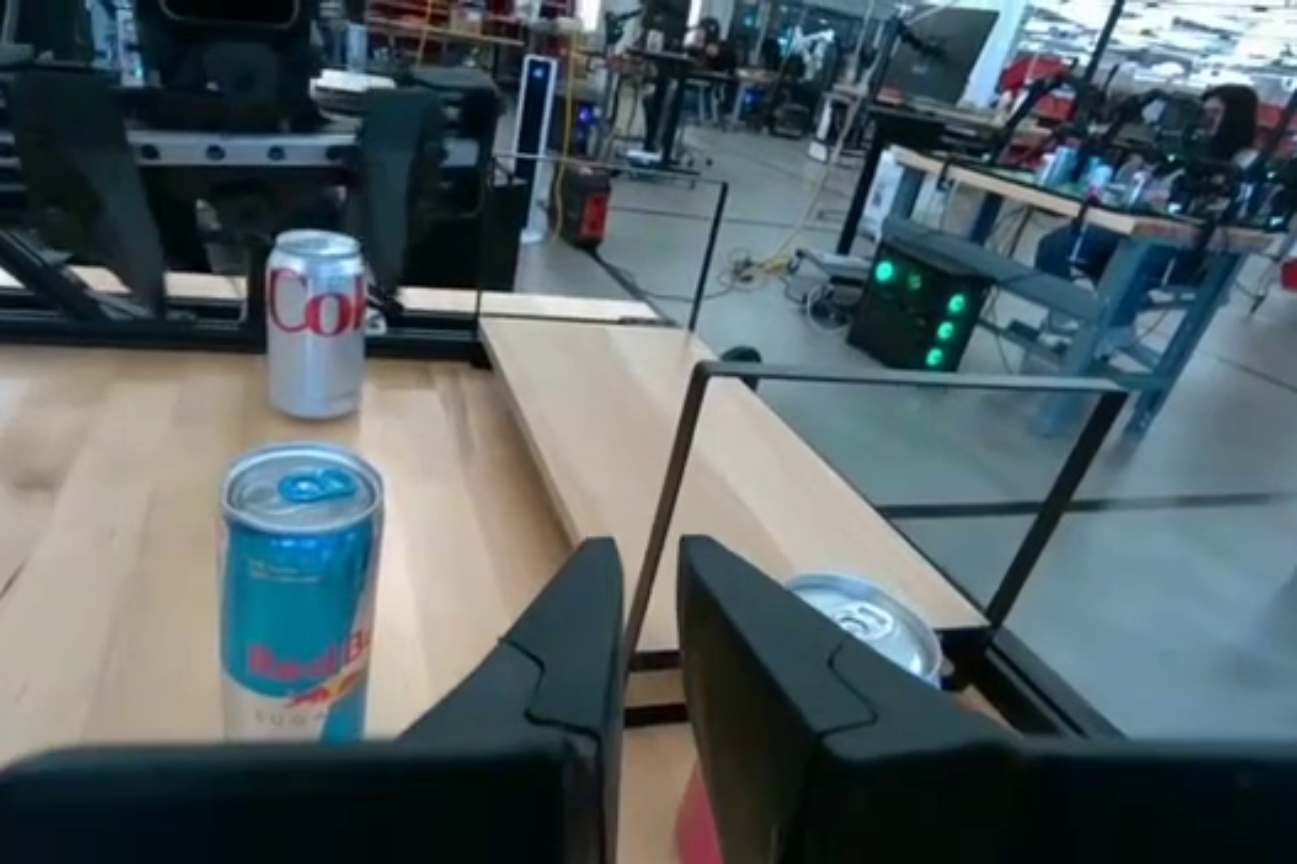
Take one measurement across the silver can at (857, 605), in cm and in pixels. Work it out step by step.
Actual span ≈ 4.9 cm
Edge pixels: (808, 573), (941, 662)
Apparent span = √((941 − 808)² + (662 − 573)²) = 160 px
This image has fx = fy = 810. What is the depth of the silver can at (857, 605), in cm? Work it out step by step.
Distance = focal length × actual span / apparent span = 810 × 4.9 / 160 = 24.8 cm
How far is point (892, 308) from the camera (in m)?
3.410
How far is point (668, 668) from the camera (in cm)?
35.5
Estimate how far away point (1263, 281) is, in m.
4.894
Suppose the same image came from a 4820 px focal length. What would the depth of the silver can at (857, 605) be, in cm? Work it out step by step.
Distance = focal length × actual span / apparent span = 4820 × 4.9 / 160 = 147.6 cm
